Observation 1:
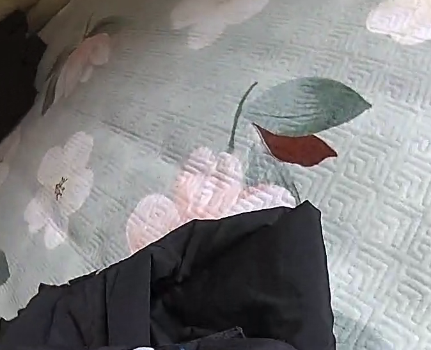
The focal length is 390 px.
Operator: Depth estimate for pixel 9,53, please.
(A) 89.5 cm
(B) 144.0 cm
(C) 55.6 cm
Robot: (A) 89.5 cm
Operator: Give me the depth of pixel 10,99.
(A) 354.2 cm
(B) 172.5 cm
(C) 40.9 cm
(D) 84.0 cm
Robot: (D) 84.0 cm
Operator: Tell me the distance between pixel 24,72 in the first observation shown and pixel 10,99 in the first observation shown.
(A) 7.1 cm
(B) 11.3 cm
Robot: (A) 7.1 cm
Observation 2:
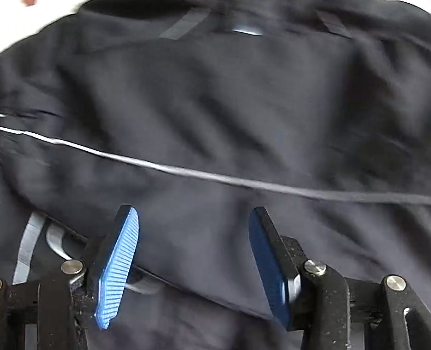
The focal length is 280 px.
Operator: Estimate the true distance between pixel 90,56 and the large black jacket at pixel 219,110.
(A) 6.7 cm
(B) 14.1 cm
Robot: (B) 14.1 cm
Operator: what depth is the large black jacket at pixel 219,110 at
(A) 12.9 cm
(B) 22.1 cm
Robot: (B) 22.1 cm
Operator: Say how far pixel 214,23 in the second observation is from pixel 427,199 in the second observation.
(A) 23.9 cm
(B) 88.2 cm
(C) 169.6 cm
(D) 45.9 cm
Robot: (A) 23.9 cm
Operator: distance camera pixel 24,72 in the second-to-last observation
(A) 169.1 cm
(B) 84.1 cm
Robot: (B) 84.1 cm
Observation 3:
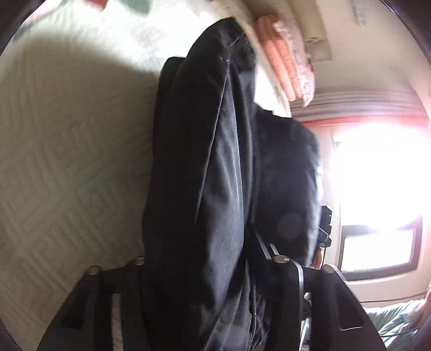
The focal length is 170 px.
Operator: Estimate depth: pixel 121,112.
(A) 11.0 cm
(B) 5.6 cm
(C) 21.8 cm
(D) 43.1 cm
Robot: (A) 11.0 cm
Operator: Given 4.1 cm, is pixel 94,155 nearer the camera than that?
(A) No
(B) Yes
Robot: (A) No
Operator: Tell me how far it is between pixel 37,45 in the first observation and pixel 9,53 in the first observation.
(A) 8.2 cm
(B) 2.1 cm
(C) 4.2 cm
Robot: (A) 8.2 cm
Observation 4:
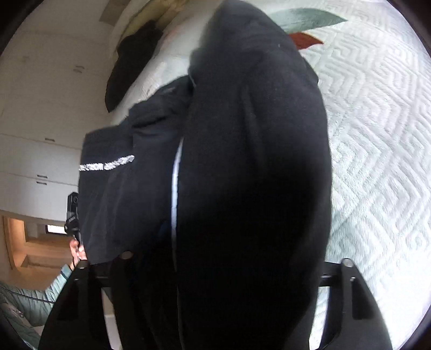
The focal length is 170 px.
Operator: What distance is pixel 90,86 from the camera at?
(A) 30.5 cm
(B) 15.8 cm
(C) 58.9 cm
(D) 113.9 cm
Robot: (D) 113.9 cm
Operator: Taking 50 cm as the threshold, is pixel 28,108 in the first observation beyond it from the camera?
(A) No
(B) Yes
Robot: (B) Yes
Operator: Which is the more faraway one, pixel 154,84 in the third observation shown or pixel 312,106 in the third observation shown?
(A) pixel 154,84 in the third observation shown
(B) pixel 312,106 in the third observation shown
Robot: (B) pixel 312,106 in the third observation shown
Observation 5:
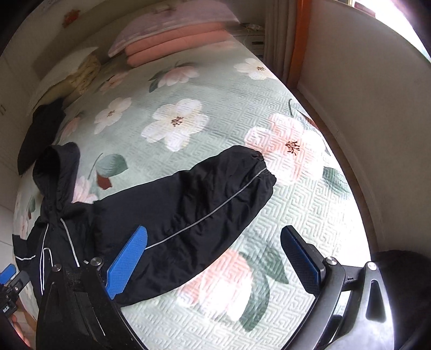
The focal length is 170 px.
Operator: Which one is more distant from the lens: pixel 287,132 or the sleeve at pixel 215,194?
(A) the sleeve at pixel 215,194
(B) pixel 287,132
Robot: (B) pixel 287,132
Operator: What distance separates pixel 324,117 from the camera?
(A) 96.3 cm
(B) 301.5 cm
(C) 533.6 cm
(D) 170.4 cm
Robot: (A) 96.3 cm
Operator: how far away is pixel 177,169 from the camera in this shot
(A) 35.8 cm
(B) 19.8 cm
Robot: (A) 35.8 cm
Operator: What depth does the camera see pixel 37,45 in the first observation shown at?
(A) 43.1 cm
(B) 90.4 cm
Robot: (B) 90.4 cm
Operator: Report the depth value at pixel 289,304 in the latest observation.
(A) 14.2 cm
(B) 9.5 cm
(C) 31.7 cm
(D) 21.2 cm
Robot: (D) 21.2 cm
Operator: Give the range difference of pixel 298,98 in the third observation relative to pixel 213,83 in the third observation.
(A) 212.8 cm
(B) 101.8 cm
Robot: (B) 101.8 cm
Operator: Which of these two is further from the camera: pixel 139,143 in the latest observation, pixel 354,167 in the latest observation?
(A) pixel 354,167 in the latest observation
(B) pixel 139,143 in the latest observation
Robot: (A) pixel 354,167 in the latest observation
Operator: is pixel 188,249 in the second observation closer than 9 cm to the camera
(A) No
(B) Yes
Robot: (A) No
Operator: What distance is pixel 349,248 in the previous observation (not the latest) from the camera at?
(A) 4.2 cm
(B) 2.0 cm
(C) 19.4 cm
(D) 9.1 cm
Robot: (D) 9.1 cm
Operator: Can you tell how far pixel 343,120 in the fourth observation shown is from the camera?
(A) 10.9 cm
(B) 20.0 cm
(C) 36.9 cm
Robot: (A) 10.9 cm
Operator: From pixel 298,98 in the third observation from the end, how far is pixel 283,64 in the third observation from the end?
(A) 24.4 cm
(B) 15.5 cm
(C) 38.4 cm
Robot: (C) 38.4 cm
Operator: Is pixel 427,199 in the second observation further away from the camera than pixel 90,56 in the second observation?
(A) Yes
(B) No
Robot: (B) No
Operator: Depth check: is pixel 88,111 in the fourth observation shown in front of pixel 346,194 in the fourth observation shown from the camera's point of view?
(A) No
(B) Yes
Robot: (A) No
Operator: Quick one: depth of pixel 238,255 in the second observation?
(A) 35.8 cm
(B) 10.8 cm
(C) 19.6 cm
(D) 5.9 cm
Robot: (C) 19.6 cm
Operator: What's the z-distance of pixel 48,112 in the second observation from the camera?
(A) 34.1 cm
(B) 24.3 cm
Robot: (B) 24.3 cm
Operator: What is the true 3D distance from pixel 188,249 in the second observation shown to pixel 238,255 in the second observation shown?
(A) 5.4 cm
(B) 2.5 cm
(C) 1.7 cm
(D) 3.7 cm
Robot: (D) 3.7 cm
